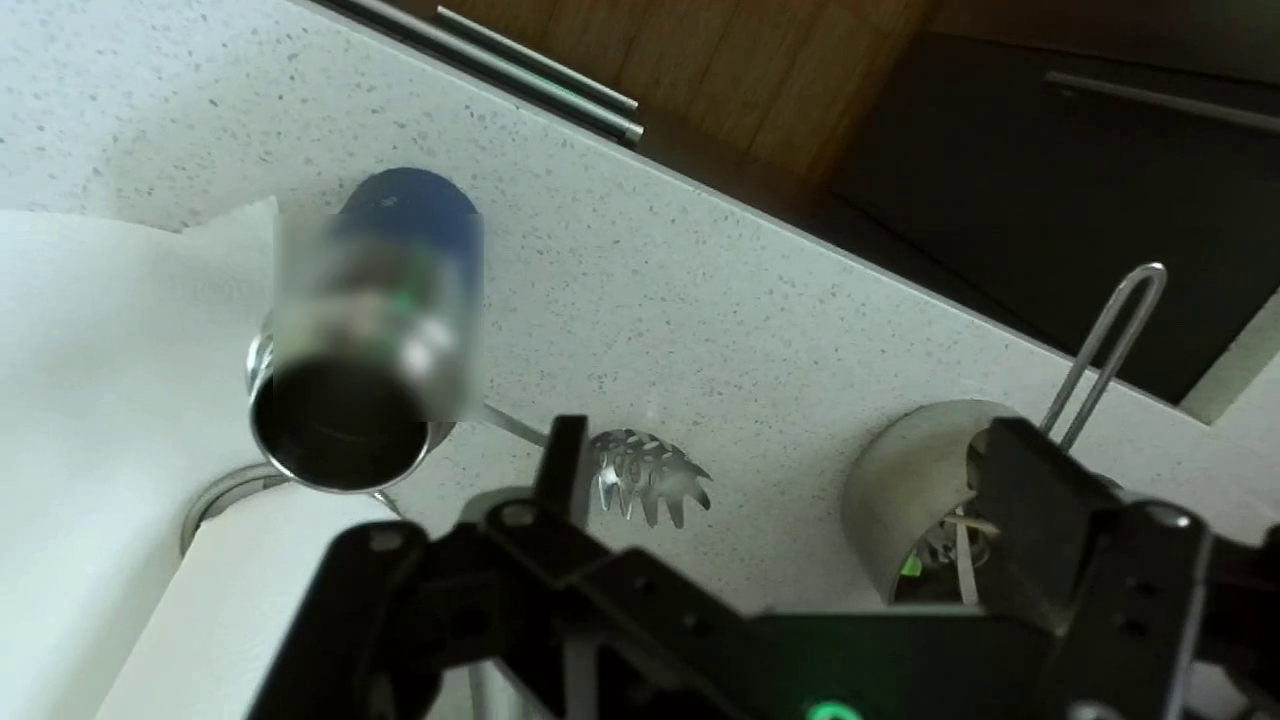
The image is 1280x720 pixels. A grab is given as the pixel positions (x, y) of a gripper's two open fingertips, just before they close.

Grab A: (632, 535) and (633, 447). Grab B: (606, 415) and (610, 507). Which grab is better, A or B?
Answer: B

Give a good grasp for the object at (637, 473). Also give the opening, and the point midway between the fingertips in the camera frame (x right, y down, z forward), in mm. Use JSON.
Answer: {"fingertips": [[598, 504], [646, 413]], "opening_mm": 77, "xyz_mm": [-16, 65, 489]}

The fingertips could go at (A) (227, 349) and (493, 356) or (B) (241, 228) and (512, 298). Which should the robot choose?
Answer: A

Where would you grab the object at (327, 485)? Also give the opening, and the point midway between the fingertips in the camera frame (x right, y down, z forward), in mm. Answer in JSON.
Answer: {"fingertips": [[228, 318], [492, 401]], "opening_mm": 90, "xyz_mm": [-96, 0, 255]}

